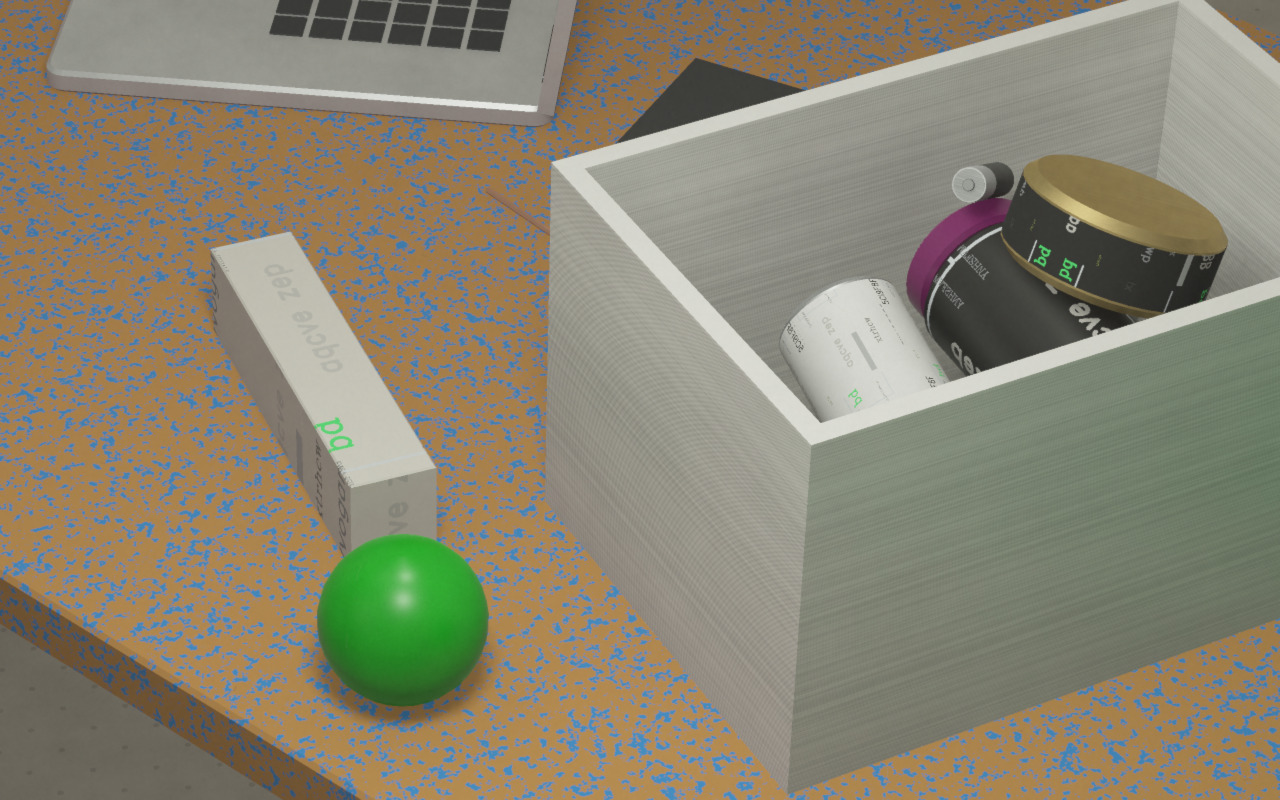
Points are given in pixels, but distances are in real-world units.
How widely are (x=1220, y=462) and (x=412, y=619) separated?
0.317 meters

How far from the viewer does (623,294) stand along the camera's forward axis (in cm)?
157.7

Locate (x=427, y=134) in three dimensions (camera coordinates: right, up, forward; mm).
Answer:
(-99, 124, 1921)

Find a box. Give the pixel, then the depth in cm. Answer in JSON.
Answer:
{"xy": [320, 393], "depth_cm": 168.7}

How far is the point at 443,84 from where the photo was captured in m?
1.933

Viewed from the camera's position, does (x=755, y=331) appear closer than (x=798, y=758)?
No

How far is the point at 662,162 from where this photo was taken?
1.620 meters

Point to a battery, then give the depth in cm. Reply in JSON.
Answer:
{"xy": [982, 182], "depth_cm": 163.4}

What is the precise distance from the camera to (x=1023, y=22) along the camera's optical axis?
201.4 cm

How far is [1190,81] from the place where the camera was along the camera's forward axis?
5.648 feet

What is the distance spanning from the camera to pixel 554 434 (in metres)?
1.678

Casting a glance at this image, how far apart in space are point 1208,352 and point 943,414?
11.9cm

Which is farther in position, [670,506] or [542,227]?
[542,227]

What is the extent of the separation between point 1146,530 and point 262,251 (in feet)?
1.366

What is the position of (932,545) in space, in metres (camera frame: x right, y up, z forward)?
(0.109, -0.054, 1.530)

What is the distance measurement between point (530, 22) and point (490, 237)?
16.4cm

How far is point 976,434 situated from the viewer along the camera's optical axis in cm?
150.7

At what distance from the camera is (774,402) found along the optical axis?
4.873 feet

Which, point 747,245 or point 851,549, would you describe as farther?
point 747,245
